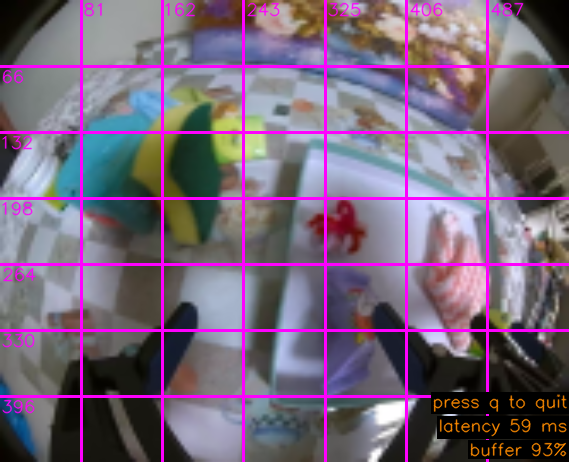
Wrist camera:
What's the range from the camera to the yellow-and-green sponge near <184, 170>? 11.0 centimeters
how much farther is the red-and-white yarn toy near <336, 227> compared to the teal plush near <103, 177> 7.1 centimeters
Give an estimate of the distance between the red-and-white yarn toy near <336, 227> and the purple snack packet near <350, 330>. 8.1 centimeters
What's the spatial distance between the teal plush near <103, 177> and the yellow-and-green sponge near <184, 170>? 6.0 centimeters
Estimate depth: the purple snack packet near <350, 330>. 13.0 centimeters
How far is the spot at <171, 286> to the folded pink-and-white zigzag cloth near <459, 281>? 27.2 centimeters
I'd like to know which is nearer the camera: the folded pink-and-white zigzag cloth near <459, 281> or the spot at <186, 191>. the spot at <186, 191>
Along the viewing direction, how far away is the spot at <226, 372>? 14.9 centimeters
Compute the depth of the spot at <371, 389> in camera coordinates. 15.4 centimeters
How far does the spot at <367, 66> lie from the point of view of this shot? 26.7 centimeters
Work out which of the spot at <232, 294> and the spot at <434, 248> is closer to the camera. the spot at <232, 294>
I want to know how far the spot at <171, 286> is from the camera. 16.6 centimeters
